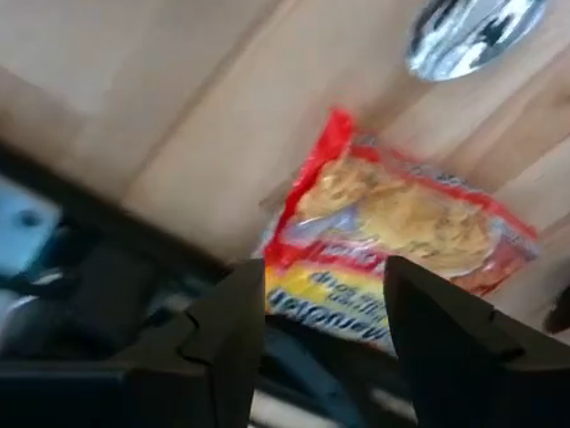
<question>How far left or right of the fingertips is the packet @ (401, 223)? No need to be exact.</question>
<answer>Something like 4 centimetres to the right.</answer>
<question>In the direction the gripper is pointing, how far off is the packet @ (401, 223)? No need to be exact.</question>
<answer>About 7 centimetres.</answer>
